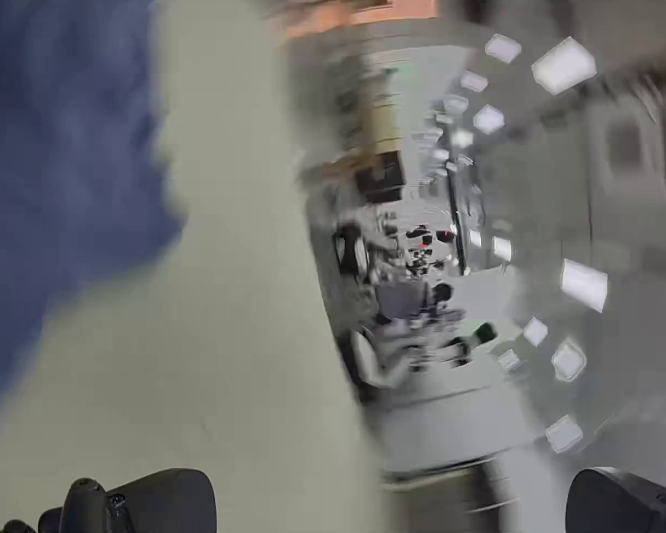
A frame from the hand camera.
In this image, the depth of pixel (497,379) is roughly 10.7 feet.
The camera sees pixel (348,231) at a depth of 12.7 feet.
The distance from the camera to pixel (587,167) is 15.6 feet.
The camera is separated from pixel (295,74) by 12.6 feet.
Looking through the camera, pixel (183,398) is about 1.1 feet away.
